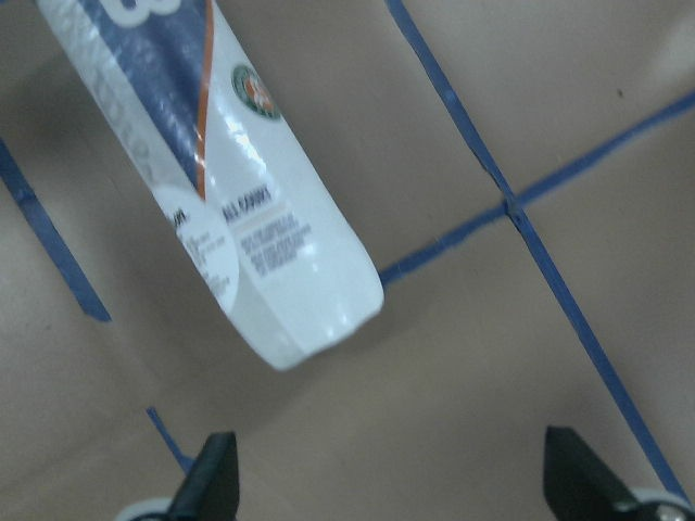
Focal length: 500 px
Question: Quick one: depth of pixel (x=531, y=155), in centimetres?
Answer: approx. 32.0 centimetres

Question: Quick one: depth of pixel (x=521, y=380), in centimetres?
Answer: approx. 31.0 centimetres

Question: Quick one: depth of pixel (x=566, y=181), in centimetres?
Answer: approx. 32.3 centimetres

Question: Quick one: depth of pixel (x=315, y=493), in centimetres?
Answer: approx. 28.5 centimetres

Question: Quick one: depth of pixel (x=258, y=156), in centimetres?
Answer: approx. 22.0 centimetres

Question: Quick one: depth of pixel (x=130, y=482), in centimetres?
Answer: approx. 26.9 centimetres

